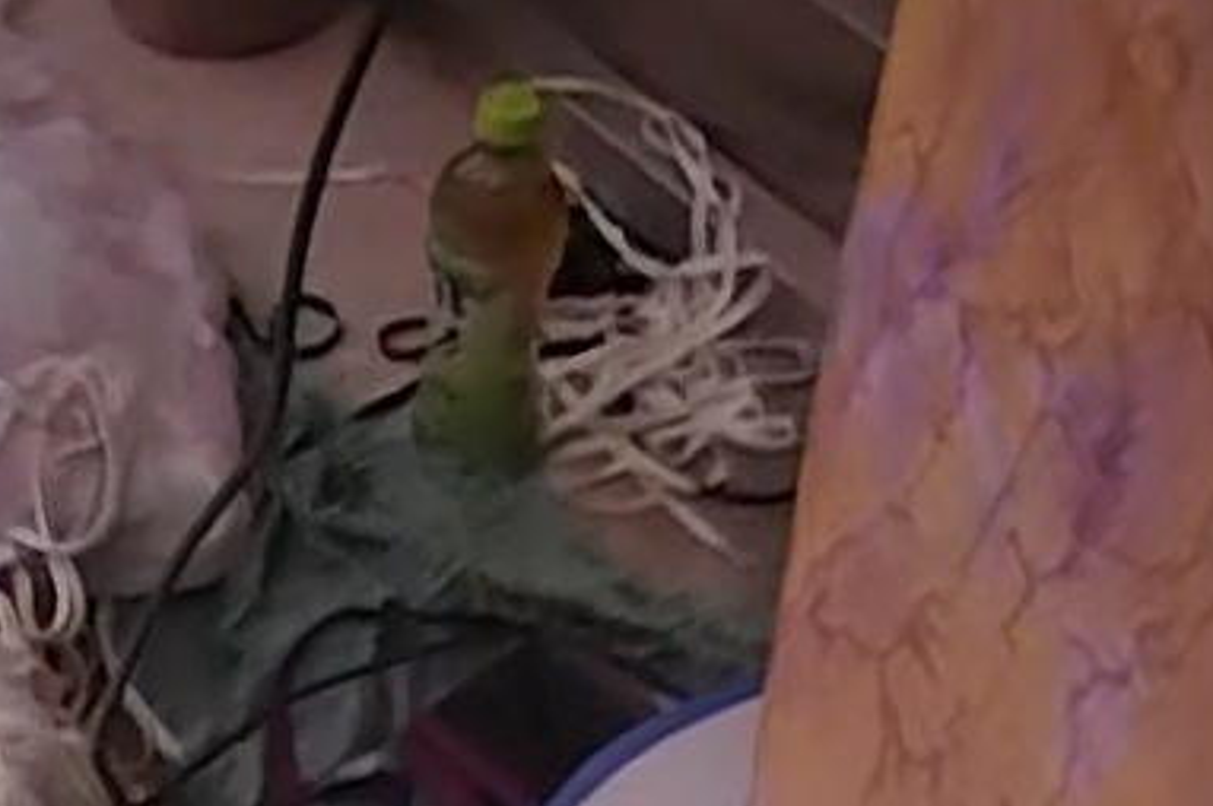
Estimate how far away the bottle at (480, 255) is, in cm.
107.8
